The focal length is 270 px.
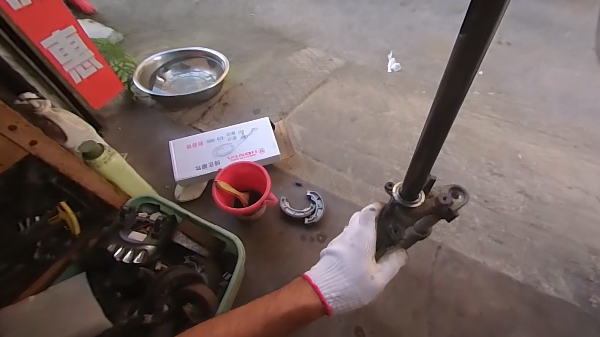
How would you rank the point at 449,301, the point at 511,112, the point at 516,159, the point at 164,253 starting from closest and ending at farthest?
the point at 164,253 < the point at 449,301 < the point at 516,159 < the point at 511,112

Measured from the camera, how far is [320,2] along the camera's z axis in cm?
196.5

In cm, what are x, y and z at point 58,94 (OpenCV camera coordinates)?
(-72.7, -22.2, 80.5)

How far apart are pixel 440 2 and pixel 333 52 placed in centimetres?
101.8

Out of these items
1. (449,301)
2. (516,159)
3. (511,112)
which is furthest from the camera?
(511,112)

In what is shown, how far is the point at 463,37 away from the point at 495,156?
1013 mm

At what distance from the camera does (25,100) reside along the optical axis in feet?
2.203

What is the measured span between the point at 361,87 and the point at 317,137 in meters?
0.473

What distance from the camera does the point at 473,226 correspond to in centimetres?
80.7

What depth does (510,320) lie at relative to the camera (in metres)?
0.644

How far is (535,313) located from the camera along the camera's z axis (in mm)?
644

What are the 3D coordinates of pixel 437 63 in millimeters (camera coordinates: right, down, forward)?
(785, -600, 1518)

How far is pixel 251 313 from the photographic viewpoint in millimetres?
302

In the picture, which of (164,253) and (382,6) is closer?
(164,253)

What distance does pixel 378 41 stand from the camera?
174.8 cm

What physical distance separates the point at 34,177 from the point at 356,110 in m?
1.063

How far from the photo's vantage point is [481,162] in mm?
988

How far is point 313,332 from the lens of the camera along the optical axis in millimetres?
653

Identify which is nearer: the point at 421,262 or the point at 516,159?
the point at 421,262

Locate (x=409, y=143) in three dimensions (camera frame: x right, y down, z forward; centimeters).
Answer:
(41.2, -9.3, 100.6)

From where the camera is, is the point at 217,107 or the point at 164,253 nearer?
the point at 164,253

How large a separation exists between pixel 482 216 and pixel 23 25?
1.404 meters

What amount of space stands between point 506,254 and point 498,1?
800 mm
